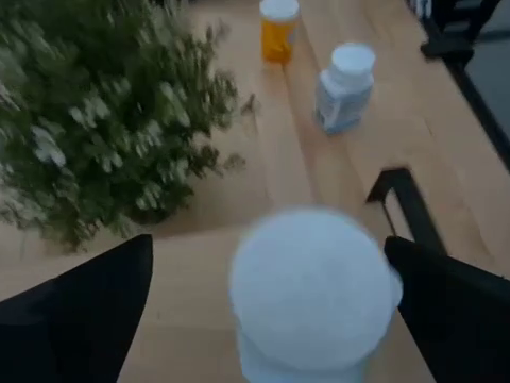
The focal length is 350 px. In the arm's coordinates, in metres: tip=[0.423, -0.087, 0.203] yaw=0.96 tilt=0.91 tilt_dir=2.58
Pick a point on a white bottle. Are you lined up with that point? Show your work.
White bottle: pixel (346, 80)
Spot straight below the gripper: (276, 254)
Gap right in the picture ≈ 0.079 m
Gap up in the picture ≈ 0.220 m
Picture right, in the arm's axes = (cos(yaw), sin(yaw)) = (cos(0.96), sin(0.96)) = (0.574, 0.819)
Picture up, in the arm's axes = (-sin(yaw), cos(yaw)) = (-0.819, 0.574)
Move = gap right * picture right + gap up * picture up = 0.079 * (0.574, 0.819) + 0.220 * (-0.819, 0.574) = (-0.135, 0.191) m
Goal = tip + move = (0.423, -0.087) + (-0.135, 0.191) = (0.288, 0.104) m
Distance to move = sqrt((-0.135)^2 + 0.191^2) = 0.234 m
Lined up (within 0.02 m)? 0.234 >= 0.02, so no
